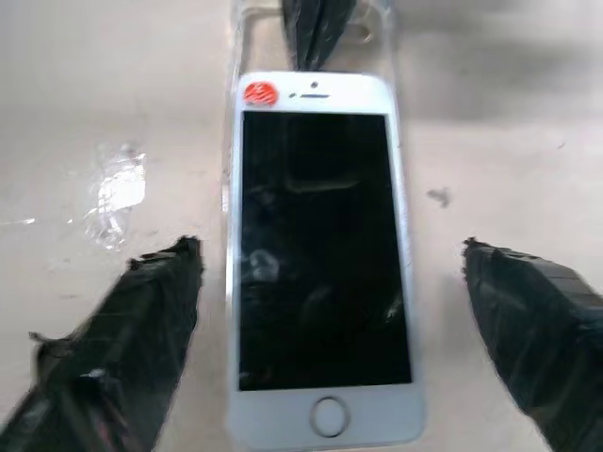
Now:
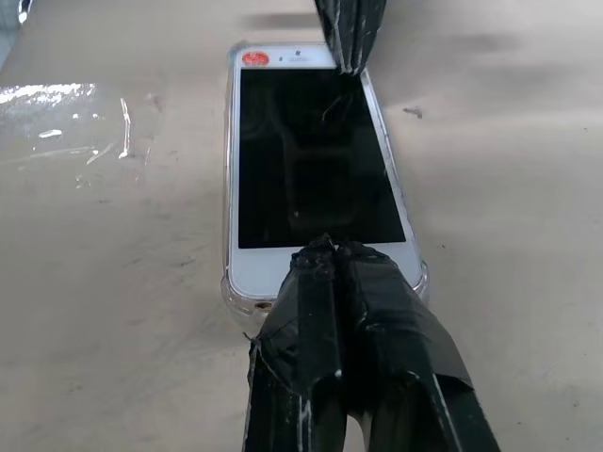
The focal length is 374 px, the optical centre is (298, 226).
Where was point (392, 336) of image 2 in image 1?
on the gripper
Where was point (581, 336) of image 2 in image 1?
out of view
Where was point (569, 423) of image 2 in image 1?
out of view
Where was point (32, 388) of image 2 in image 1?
out of view
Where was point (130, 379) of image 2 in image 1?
out of view
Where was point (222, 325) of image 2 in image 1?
out of view
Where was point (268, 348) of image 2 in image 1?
on the gripper
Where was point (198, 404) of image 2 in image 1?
out of view
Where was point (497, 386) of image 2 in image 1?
out of view
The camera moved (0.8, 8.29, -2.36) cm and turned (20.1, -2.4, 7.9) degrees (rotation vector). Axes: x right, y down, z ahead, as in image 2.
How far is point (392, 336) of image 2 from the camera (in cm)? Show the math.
Same point in image 1: it moves with the camera, so can't triangulate
Depth by eye ≈ 5.9 cm
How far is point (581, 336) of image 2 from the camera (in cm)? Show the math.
Same point in image 1: out of view, so can't triangulate
Depth by eye ≈ 10.3 cm
